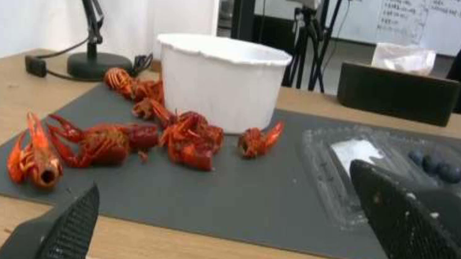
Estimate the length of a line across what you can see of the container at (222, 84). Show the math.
Actual span ≈ 18.0 cm
Edge pixels: (162, 72), (277, 95)
Span in the image = sqrt((277 - 162)^2 + (95 - 72)^2) = 117 px
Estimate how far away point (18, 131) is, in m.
0.39
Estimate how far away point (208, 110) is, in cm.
44.4
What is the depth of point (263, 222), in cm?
28.7
